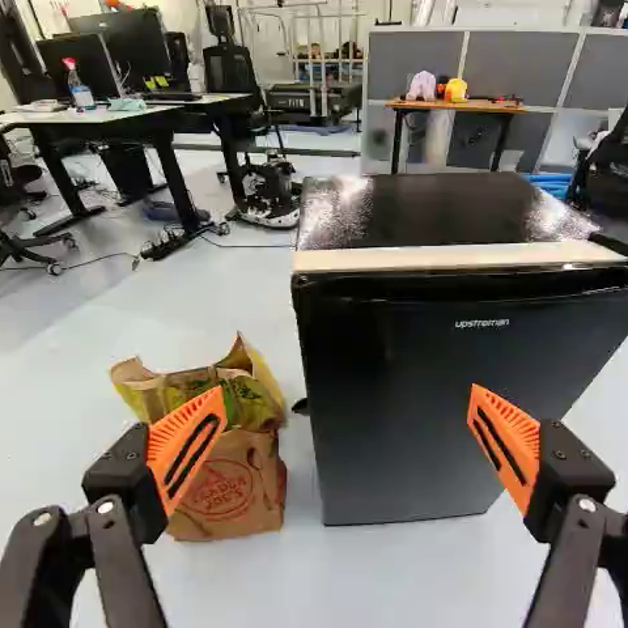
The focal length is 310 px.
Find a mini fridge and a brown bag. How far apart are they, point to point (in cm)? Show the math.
Mini fridge: at (437, 284), depth ≈ 35.6 cm
Brown bag: at (233, 497), depth ≈ 76.4 cm
Offset across the image ≈ 60.4 cm
Depth offset = 76.4 - 35.6 = 40.8 cm
Distance = √(offset across the image² + depth offset²) = √(60.4² + 40.8²) = 72.9 cm
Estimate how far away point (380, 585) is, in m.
0.742
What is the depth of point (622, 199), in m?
1.571
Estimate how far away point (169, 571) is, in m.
0.759
